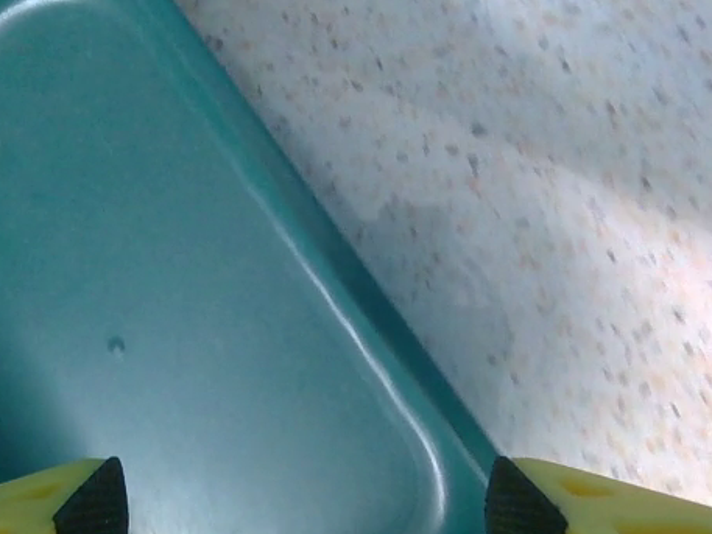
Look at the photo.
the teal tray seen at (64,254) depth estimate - 193mm
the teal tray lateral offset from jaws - left: 75mm
